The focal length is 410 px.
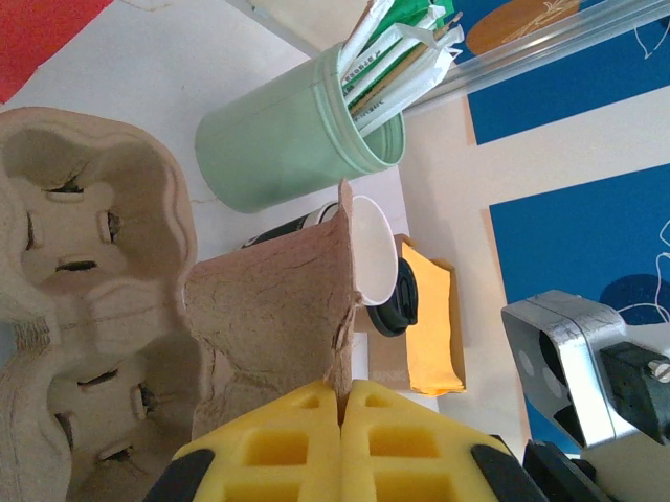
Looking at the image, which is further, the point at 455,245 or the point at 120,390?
the point at 455,245

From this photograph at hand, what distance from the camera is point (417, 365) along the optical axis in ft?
1.846

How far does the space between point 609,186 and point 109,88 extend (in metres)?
0.672

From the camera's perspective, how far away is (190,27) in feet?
1.271

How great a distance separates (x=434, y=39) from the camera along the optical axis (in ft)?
1.015

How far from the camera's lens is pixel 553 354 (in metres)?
0.138

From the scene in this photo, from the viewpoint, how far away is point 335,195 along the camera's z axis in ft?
1.797

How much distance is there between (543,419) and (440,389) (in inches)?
8.52

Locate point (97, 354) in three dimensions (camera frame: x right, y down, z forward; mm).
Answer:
(-115, 50, 197)

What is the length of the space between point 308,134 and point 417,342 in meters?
0.378

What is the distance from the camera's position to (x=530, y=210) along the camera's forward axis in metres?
0.685

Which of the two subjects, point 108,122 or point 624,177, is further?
point 624,177

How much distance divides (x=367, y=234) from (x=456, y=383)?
411 millimetres

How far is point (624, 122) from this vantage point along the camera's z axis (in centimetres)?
61.6

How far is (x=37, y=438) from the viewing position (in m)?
0.169

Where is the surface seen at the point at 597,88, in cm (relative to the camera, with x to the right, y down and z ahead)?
(40.8, -25.3, 63.5)

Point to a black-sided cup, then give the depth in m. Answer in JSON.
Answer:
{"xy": [372, 251], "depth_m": 0.332}

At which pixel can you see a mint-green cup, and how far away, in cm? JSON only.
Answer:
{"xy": [304, 136], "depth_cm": 30.7}

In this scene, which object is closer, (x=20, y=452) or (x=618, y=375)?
(x=618, y=375)
